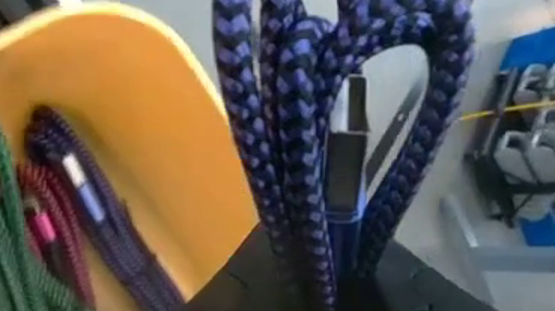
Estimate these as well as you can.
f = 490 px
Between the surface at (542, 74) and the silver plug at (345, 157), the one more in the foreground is the silver plug at (345, 157).
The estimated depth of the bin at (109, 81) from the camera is 16.9 cm.
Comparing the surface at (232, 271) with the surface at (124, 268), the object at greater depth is the surface at (124, 268).
